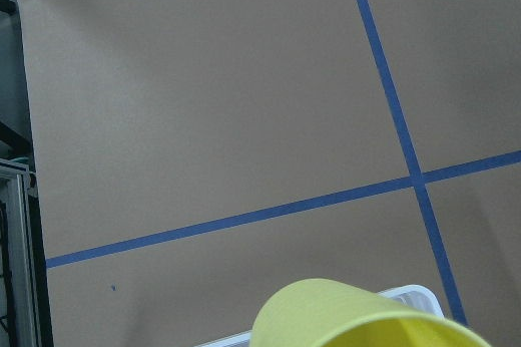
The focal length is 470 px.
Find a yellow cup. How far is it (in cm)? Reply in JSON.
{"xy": [323, 332], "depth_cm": 14.8}
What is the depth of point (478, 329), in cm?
38.8
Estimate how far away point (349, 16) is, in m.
0.471
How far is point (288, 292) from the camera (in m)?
0.200
